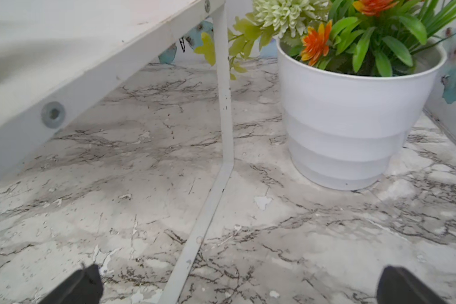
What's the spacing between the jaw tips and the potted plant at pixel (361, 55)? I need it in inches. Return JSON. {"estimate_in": 6.7}
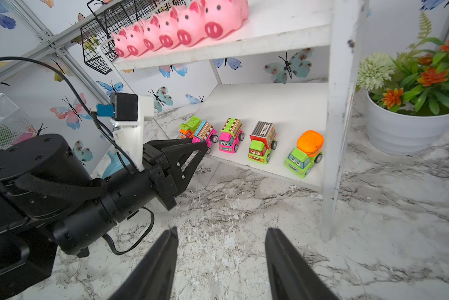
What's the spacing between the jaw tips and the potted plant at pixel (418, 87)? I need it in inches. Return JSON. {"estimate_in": 15.1}
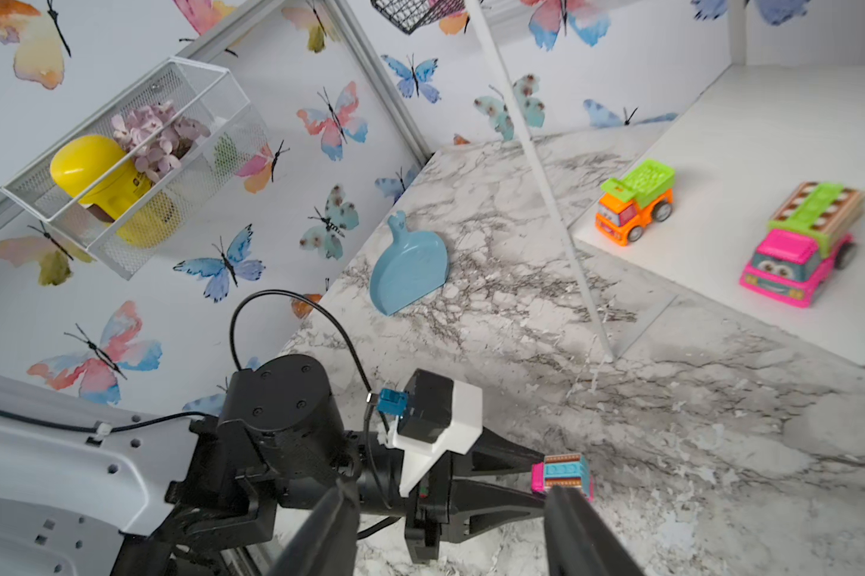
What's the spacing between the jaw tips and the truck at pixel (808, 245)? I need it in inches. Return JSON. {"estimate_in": 7.9}
